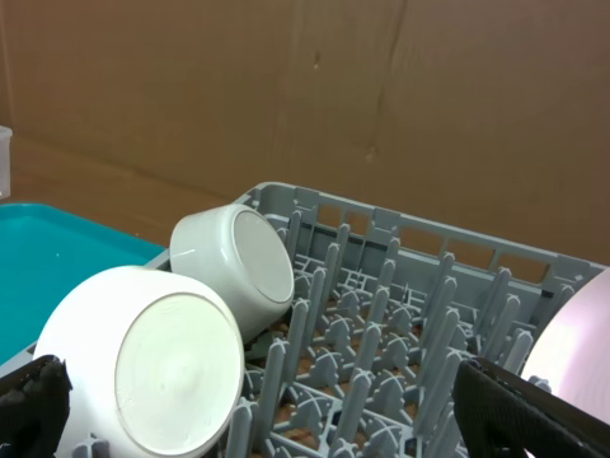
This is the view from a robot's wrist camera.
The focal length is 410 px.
**Question:** From the fingertips, how far forward (along the gripper axis) is the bowls located at column 144, row 363? [m]
**Answer:** 0.081 meters

**Question:** Estimate how far the bowls located at column 144, row 363 sits to the left or right of the gripper tips. [m]
**Answer:** left: 0.056 meters

